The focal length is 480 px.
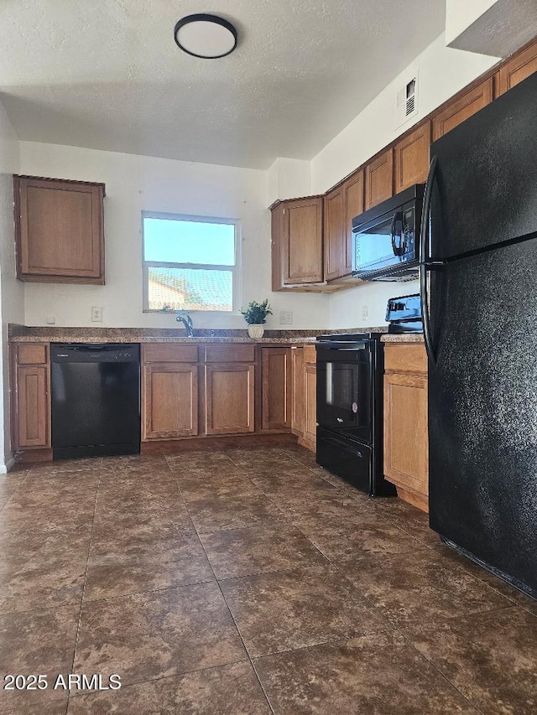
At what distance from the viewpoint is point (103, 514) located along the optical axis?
239 centimetres

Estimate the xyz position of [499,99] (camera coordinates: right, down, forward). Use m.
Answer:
(0.77, -0.87, 1.60)

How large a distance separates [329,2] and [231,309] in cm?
269

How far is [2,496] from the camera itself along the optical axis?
2.71 meters

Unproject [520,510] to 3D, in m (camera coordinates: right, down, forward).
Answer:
(0.79, 0.48, 1.50)

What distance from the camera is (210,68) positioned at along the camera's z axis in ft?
9.98

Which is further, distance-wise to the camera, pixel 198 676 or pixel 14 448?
pixel 14 448

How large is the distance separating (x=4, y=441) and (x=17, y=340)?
0.73m

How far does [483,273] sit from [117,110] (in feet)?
10.2

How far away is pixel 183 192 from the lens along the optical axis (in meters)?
4.52

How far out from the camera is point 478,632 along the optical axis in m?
1.36

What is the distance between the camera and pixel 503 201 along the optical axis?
5.09 feet

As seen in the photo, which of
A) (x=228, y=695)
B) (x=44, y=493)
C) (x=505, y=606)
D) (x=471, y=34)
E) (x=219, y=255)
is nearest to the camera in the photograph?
(x=228, y=695)

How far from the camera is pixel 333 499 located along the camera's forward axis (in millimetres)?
2594

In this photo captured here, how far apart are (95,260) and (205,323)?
1.14 metres

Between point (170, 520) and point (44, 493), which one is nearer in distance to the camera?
point (170, 520)

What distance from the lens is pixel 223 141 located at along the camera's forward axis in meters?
4.11

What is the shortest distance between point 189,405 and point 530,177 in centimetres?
300

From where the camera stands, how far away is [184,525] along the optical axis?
7.27 ft

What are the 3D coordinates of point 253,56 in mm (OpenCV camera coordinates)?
(-90, -1848, 2926)

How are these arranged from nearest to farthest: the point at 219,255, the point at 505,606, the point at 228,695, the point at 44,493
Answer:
the point at 228,695 → the point at 505,606 → the point at 44,493 → the point at 219,255

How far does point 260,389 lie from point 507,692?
10.2 feet

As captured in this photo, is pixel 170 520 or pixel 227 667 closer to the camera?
pixel 227 667
